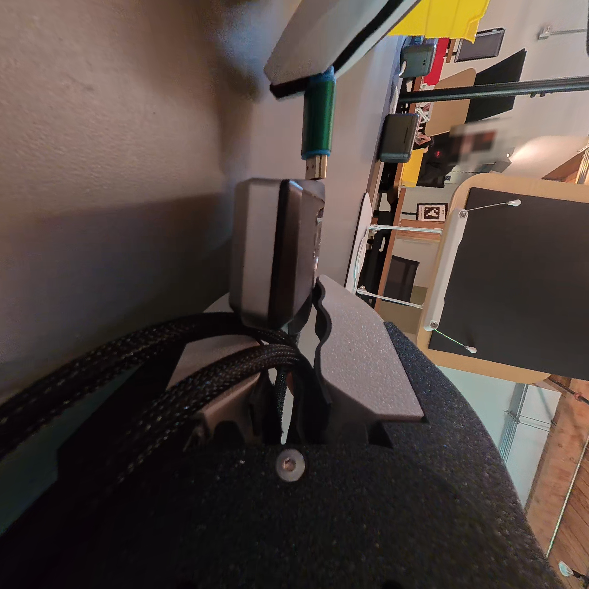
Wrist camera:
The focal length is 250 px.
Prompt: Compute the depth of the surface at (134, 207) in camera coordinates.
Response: approx. 7.2 centimeters

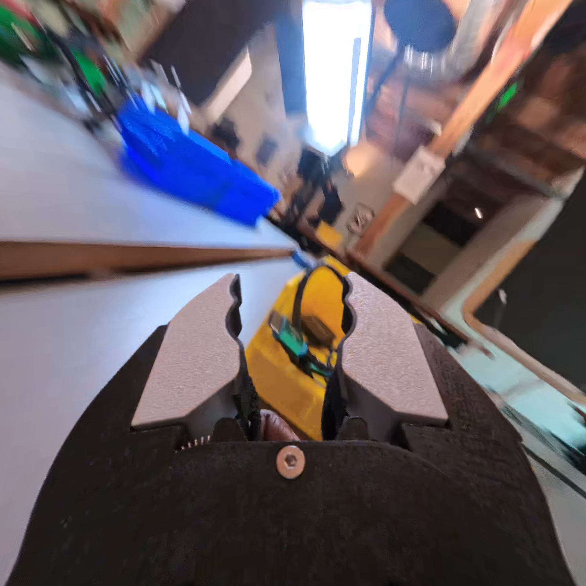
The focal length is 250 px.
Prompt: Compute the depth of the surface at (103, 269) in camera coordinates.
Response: approx. 22.9 centimeters

